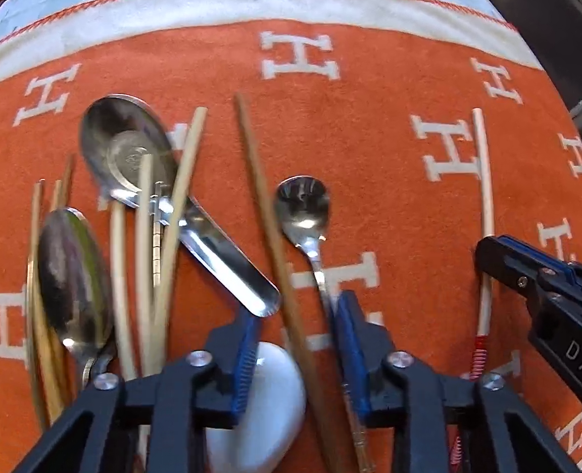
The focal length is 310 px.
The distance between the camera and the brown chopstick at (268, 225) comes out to 0.14 m.
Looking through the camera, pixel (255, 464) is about 0.09 m away.
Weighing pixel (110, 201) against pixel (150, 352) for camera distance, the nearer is pixel (150, 352).
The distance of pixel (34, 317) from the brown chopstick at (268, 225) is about 0.12 m.
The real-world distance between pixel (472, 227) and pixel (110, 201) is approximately 0.19 m.
